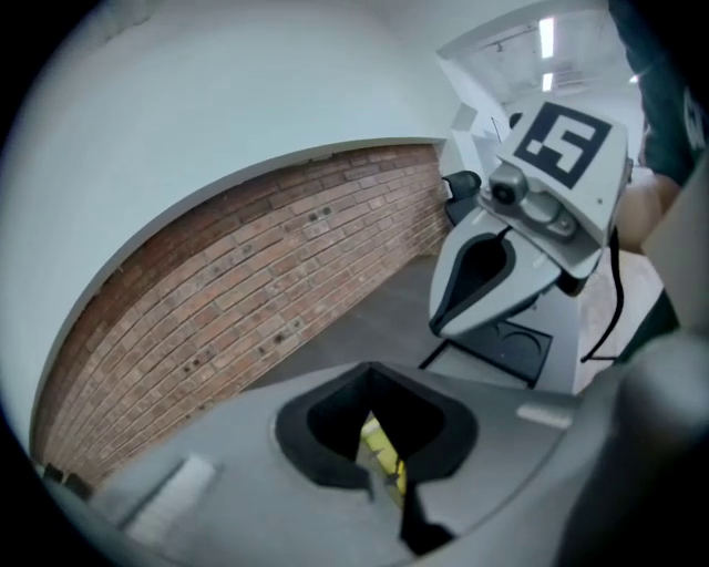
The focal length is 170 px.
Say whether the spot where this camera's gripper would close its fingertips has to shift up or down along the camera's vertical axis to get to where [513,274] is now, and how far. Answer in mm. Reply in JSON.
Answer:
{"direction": "up", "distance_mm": 58}

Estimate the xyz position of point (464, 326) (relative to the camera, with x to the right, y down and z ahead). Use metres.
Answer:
(0.078, 0.034, 0.110)

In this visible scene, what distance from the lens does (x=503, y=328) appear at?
10.78 inches

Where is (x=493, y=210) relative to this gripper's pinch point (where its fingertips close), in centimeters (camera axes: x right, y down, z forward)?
(10.2, -11.1, 0.0)

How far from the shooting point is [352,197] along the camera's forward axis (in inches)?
28.53

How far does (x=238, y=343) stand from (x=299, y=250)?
437mm

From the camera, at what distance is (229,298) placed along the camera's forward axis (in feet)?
1.693

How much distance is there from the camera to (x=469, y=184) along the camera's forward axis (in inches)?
32.99

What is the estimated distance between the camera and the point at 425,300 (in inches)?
23.36

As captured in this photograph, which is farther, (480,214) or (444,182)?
(444,182)

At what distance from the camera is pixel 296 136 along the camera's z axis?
0.432 m

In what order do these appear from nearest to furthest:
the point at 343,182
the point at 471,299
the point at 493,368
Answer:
the point at 471,299 → the point at 493,368 → the point at 343,182

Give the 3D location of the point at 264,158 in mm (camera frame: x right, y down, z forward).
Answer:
(-286, -368, 401)

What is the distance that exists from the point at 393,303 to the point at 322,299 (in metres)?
0.298

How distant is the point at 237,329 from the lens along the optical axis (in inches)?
21.14

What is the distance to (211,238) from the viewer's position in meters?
0.459

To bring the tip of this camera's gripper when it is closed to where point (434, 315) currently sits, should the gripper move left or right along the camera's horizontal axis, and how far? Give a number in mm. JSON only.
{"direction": "right", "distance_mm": 55}

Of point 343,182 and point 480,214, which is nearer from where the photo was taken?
point 480,214

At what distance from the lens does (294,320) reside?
65.0cm

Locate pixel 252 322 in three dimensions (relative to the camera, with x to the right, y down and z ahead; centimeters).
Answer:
(-40.7, 16.1, 56.4)

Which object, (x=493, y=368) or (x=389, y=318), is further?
(x=389, y=318)

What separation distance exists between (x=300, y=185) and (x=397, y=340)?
26.45 inches

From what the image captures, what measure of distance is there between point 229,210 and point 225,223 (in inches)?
1.81

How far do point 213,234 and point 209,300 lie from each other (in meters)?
0.234

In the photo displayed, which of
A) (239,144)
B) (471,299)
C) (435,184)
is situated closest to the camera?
(471,299)

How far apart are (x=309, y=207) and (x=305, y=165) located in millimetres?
182

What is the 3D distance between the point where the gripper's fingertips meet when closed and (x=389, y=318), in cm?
50.6
